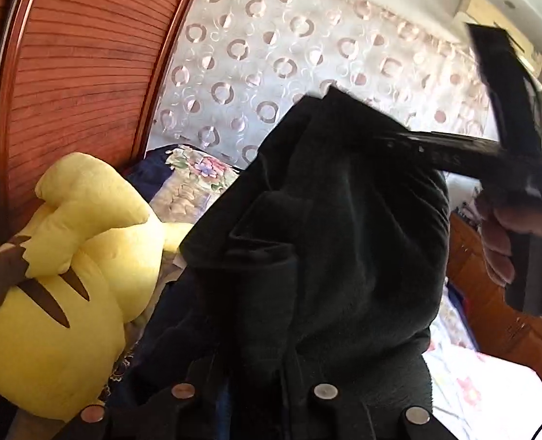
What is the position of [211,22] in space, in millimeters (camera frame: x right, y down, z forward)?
(-353, -1292, 1614)

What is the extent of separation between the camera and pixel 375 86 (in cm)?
173.7

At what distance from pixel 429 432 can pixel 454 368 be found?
0.364 meters

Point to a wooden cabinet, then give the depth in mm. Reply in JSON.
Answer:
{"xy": [502, 313], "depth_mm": 1258}

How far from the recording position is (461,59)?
61.86 inches

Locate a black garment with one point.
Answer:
[328, 245]

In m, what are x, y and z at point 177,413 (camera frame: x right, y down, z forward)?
(-0.023, 0.046, 0.059)

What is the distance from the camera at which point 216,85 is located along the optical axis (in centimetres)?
179.5

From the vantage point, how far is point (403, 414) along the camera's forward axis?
0.060 meters

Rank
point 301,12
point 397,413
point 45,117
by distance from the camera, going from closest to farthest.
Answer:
point 397,413, point 45,117, point 301,12

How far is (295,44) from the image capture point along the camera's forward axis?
5.457ft

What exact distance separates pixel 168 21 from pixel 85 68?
16.80 inches

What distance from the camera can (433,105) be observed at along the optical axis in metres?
1.737

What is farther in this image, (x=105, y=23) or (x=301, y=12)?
(x=301, y=12)

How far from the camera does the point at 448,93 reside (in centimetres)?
168.9

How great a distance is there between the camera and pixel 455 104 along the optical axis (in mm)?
1710

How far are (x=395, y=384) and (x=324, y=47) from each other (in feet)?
6.417

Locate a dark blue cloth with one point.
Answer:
(167, 323)

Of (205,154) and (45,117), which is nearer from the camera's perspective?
(45,117)

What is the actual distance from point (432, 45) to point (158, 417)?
7.423 ft

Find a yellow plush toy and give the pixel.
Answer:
(56,284)
